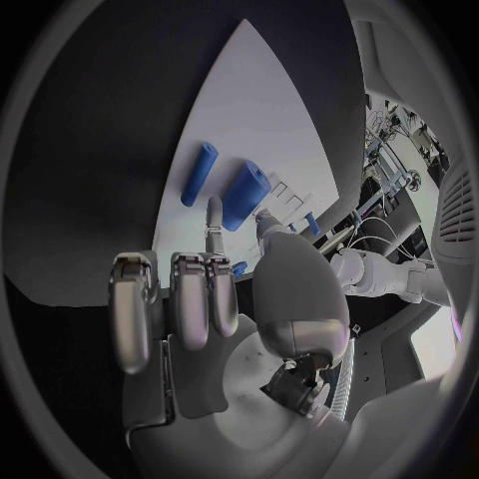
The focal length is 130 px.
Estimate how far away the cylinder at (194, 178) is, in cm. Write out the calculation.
Actual size ~ 4.9 cm
Edge pixels: (182, 204), (211, 146)
Size in the image = sqrt((211 - 182)**2 + (204 - 146)**2) = 65 px
Depth = focal length * actual size / size in the image = 130 * 4.9 / 65 = 9.8 cm
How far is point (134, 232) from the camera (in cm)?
13.5
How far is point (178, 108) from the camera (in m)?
0.071
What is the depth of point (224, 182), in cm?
13.5
